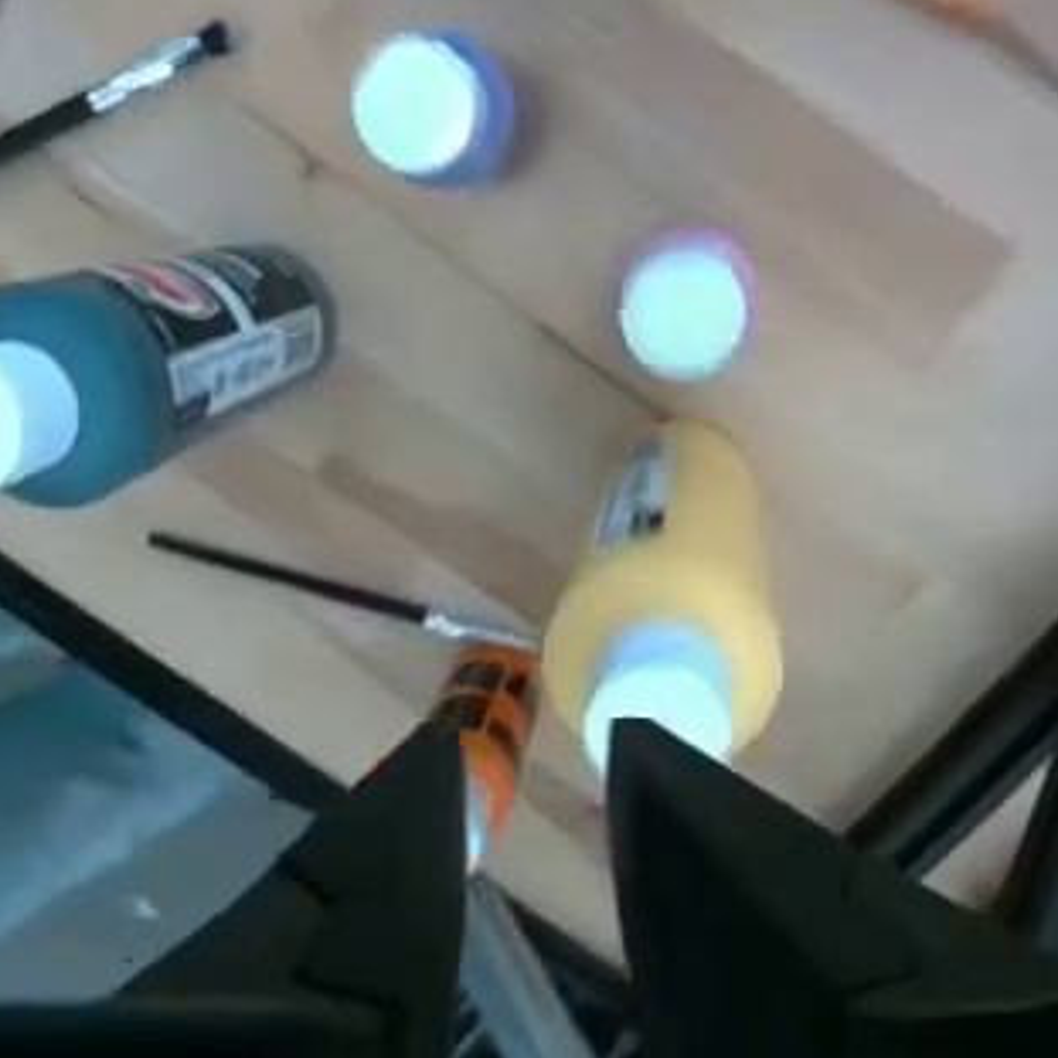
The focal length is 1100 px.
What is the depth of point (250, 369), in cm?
28.7
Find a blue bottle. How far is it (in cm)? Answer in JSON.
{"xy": [100, 362], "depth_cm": 23.0}
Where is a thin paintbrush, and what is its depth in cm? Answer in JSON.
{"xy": [205, 45], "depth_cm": 32.8}
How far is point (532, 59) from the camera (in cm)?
31.6
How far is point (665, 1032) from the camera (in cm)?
8.9
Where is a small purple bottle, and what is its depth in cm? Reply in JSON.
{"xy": [433, 86], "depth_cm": 23.2}
